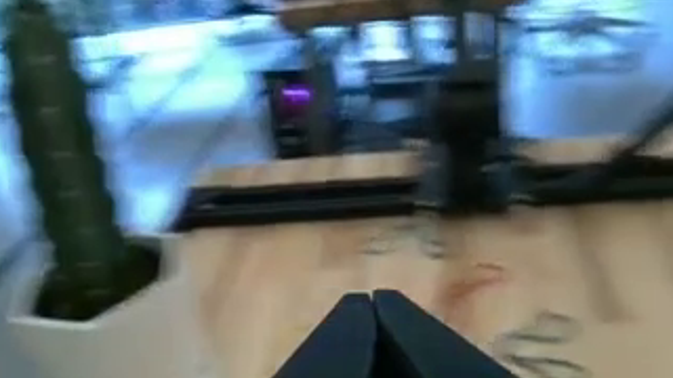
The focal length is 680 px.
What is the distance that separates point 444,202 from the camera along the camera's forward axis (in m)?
0.81

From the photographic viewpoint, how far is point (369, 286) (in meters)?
0.71

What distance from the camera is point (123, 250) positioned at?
0.52 metres

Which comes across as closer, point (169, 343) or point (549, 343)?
point (169, 343)

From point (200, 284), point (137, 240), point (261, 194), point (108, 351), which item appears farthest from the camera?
point (261, 194)

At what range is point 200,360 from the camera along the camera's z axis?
1.864ft

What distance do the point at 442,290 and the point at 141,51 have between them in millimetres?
4180

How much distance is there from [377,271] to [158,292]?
28.7 centimetres

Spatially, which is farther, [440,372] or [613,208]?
[613,208]

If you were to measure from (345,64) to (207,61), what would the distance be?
2.18 metres

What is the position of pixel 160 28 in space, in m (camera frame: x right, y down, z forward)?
(-1.133, -1.033, 4.366)

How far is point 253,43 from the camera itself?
14.673 feet

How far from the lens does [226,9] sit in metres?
4.32

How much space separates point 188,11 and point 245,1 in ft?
1.23

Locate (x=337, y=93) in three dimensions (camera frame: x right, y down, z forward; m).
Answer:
(0.001, -0.333, 2.397)

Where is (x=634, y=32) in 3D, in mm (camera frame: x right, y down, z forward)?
(1587, -835, 3697)

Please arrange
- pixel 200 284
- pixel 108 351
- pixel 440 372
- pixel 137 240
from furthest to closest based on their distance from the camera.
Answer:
pixel 200 284 → pixel 137 240 → pixel 108 351 → pixel 440 372

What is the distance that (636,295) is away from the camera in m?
0.64

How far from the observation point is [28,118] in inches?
17.22

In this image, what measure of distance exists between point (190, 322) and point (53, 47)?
0.24 meters

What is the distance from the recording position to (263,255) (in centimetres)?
79.5

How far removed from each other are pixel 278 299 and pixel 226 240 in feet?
0.51

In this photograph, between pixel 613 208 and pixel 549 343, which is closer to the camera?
pixel 549 343
